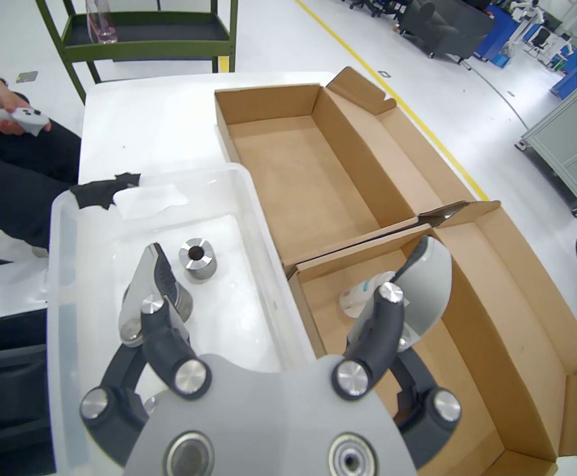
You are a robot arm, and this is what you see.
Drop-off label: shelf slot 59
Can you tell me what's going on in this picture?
An open two-fingered gripper hovers over a white table with a translucent plastic bin and open cardboard boxes, while a person stands at the left with a handheld device.
Which is closest to the camera between the tub seen at x=265, y=234 and point x=118, y=238? Tell me briefly.
The tub seen at x=265, y=234 is closer.
I'd like to know the distance between the tub seen at x=265, y=234 and the cylinder seen at x=197, y=260. Answer in millimeters. Tell me briefly.
Around 87 mm, point to point.
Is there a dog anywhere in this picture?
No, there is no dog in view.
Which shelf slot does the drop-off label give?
Slot 59
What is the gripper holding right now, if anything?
Nothing, its fingers are open.
